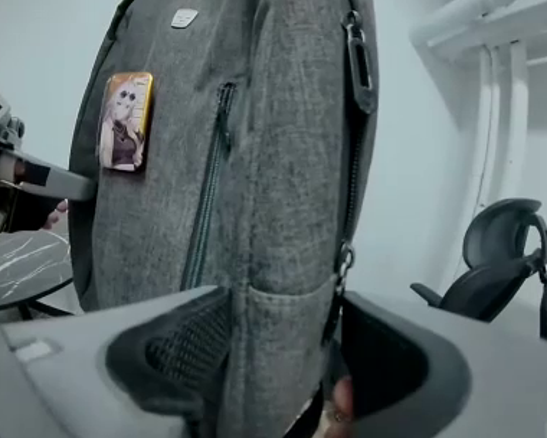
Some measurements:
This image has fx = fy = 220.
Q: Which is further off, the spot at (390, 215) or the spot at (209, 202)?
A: the spot at (390, 215)
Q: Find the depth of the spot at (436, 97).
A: 1.018 meters
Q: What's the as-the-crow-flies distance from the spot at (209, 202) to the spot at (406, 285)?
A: 1.651 meters
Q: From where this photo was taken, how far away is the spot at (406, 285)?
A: 1.369 meters
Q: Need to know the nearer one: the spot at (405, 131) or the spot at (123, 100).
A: the spot at (123, 100)
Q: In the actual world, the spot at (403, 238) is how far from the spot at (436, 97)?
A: 0.930 meters
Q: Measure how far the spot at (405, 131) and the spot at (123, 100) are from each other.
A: 1.325 meters
